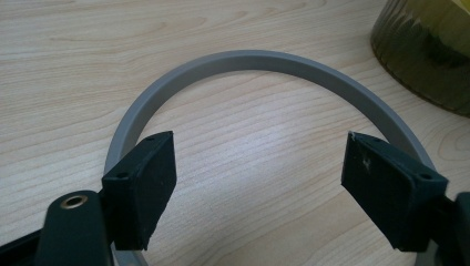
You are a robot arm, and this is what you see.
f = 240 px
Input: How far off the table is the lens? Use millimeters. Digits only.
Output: 142
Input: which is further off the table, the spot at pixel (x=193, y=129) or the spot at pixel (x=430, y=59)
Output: spot at pixel (x=430, y=59)
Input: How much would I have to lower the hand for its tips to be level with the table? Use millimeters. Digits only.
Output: 48
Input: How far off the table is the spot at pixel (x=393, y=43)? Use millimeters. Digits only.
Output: 23
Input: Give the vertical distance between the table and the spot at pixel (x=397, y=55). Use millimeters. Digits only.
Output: 17
